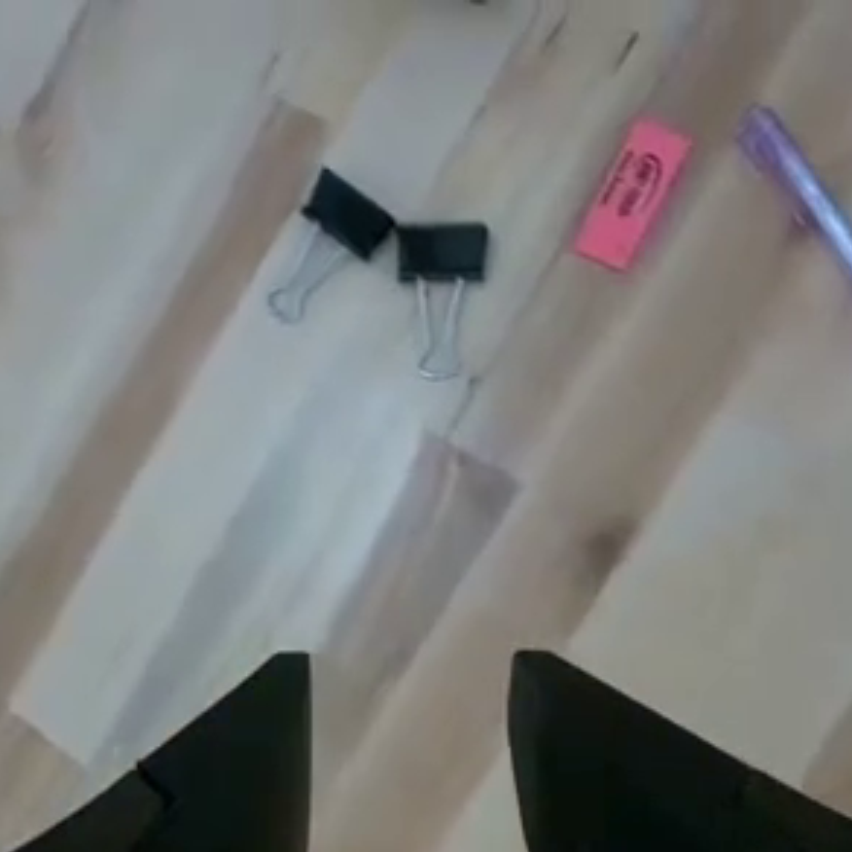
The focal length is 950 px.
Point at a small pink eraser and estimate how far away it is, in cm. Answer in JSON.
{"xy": [620, 220], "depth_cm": 33.8}
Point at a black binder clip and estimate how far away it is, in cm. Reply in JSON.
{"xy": [345, 217], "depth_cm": 35.9}
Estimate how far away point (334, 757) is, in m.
0.357
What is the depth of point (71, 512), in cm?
38.9
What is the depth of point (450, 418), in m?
0.353
